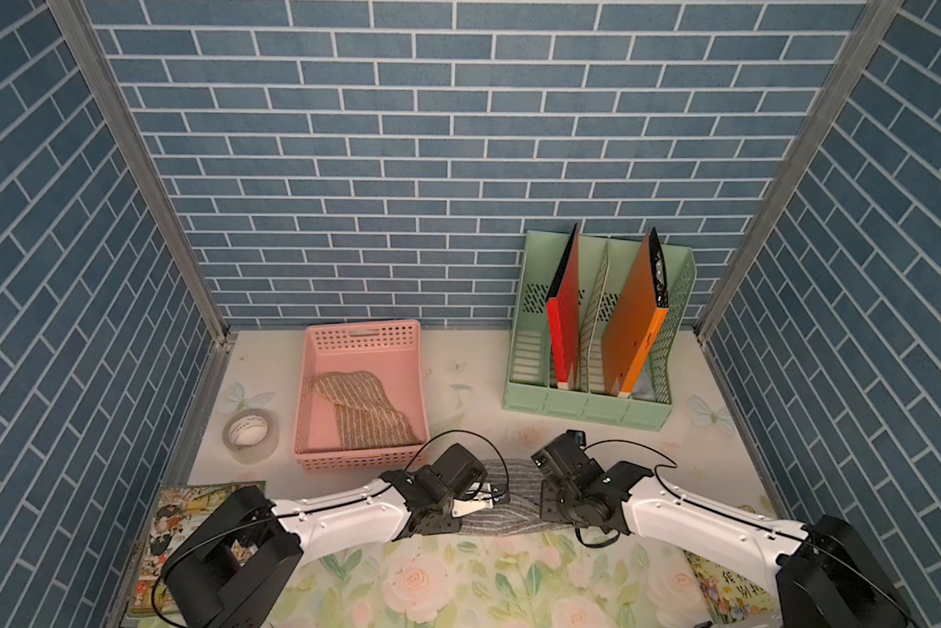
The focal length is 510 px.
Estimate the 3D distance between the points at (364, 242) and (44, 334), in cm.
57.9
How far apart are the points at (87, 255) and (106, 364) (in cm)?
17.8
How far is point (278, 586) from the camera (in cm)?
45.9
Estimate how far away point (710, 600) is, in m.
0.835
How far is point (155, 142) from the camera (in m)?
0.919
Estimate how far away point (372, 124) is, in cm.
89.4
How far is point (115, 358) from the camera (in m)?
0.878
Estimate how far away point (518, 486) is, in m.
0.960
